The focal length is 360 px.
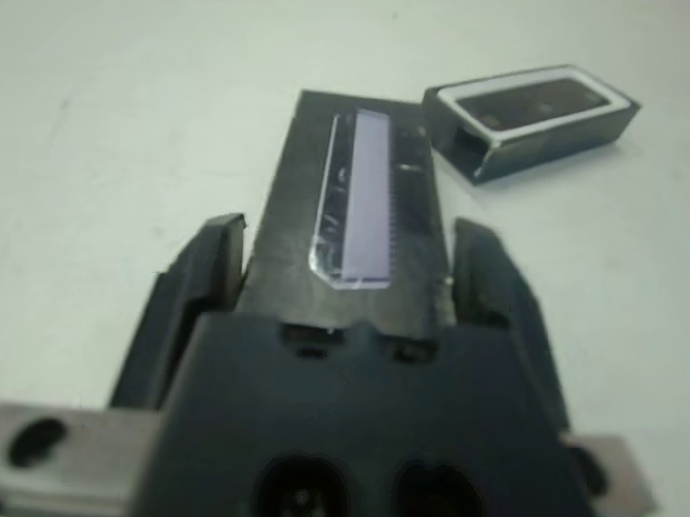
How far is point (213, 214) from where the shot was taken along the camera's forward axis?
0.133 m

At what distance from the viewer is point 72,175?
13.7cm

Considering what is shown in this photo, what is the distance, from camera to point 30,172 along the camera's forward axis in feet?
0.444

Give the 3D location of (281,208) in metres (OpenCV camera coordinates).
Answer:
(-0.018, -0.015, 0.103)

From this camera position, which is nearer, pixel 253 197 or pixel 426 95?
pixel 253 197

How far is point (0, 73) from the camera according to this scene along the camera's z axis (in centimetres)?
17.9

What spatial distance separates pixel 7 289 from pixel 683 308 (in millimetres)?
226

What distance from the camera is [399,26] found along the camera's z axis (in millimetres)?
273

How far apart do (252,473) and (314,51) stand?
0.815 ft

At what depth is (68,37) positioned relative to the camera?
21.0 cm

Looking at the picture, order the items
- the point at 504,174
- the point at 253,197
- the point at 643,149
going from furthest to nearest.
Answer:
the point at 643,149 > the point at 504,174 > the point at 253,197

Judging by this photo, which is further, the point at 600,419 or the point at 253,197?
the point at 253,197

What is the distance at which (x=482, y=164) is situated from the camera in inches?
6.12

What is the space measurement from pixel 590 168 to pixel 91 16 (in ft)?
1.052

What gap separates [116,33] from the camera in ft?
0.719

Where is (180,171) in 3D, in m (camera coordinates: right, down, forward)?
(-0.068, -0.036, 0.145)

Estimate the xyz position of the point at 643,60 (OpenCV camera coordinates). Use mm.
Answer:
(240, -160, 289)

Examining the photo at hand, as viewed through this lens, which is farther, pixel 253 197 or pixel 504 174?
pixel 504 174

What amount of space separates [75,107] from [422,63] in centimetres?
20.1

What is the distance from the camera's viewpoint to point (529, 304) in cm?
7.6

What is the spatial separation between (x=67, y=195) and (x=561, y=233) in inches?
7.61

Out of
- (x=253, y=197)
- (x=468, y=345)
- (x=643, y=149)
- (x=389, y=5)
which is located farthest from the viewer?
(x=389, y=5)

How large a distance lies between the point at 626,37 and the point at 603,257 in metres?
0.310
